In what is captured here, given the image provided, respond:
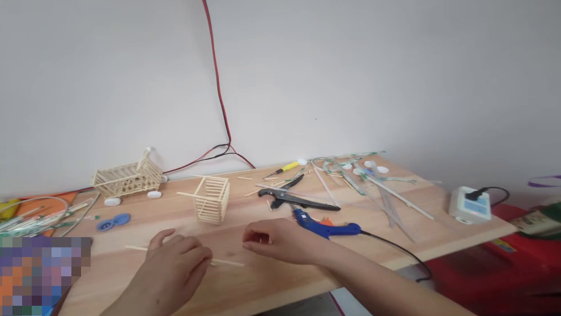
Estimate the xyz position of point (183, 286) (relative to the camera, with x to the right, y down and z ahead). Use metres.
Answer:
(-0.119, 0.211, 0.191)

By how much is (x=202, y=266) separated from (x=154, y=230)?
0.608 feet

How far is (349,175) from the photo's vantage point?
0.600m

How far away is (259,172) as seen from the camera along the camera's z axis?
0.549 m

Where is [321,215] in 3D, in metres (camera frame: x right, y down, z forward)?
(0.088, 0.180, 0.445)

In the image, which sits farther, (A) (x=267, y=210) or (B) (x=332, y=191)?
(B) (x=332, y=191)

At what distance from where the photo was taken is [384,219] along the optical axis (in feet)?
1.540

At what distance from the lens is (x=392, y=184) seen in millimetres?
601

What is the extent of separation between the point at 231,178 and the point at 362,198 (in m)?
0.352

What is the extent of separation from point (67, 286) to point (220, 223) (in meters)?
0.284

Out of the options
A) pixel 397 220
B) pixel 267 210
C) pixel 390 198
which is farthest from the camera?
pixel 390 198

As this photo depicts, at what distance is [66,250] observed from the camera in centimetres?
23.0

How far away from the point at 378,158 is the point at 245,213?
53.3 centimetres

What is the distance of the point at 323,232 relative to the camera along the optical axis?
0.381m

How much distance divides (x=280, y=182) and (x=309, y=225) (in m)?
0.170

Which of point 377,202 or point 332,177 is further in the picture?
point 332,177

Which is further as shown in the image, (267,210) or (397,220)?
(397,220)

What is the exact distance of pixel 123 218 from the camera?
32.7cm

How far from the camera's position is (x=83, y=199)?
1.141 ft

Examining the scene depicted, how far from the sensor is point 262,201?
1.474 feet

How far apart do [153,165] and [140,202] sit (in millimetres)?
128

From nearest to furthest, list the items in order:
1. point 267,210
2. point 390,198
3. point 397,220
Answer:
1. point 267,210
2. point 397,220
3. point 390,198

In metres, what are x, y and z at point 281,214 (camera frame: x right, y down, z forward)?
(-0.002, 0.177, 0.426)
